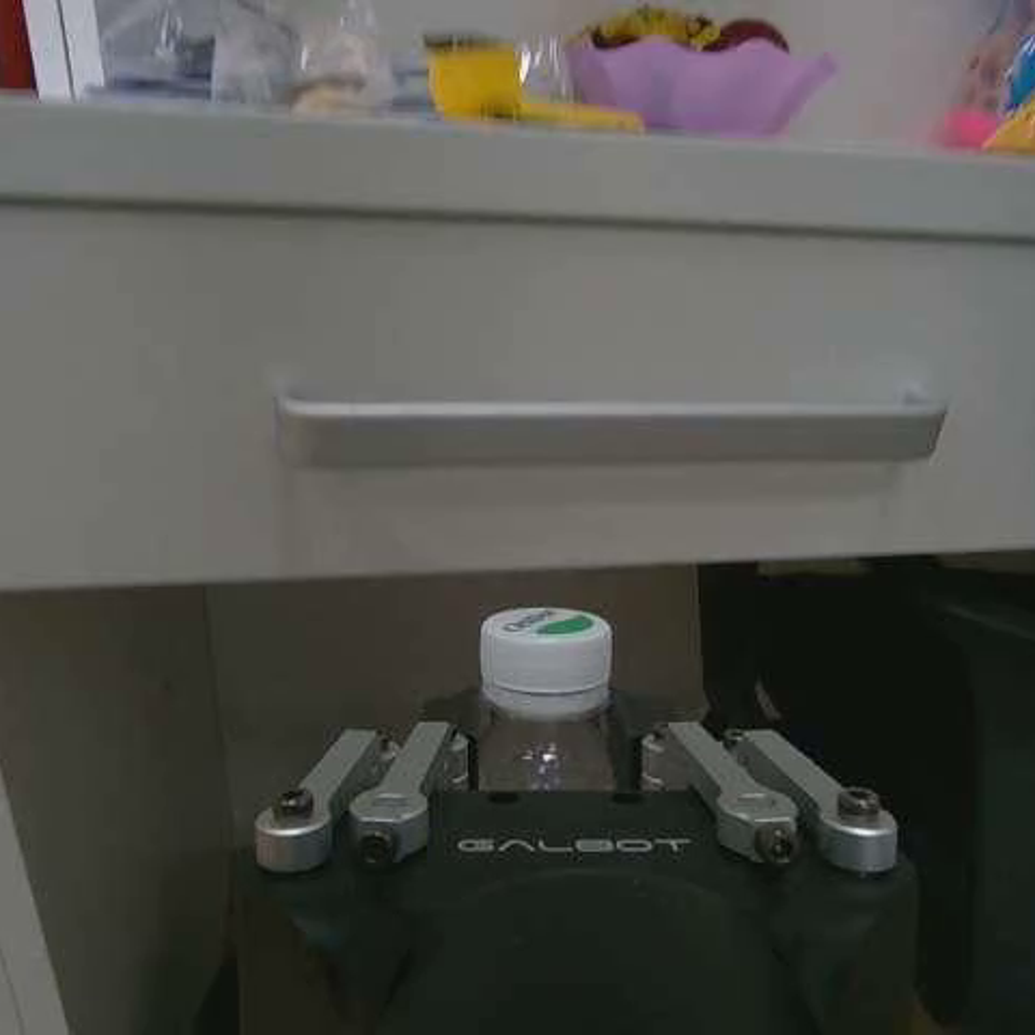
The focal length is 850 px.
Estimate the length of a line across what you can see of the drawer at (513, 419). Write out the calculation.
Actual size ≈ 12.1 cm
Edge pixels: (513, 214), (513, 566)
Size in the image = 566 - 214 = 352 px
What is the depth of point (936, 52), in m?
0.690
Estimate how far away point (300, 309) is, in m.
0.259
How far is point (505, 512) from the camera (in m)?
0.299
